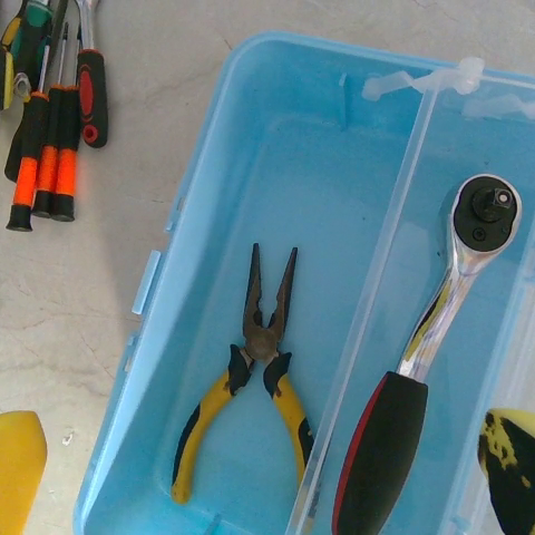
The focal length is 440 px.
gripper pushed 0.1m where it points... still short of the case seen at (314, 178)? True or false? True.
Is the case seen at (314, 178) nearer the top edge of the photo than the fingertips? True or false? True.
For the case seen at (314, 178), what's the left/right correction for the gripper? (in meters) 0.035m to the right.
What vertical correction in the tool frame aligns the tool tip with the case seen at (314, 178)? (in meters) 0.004m up.
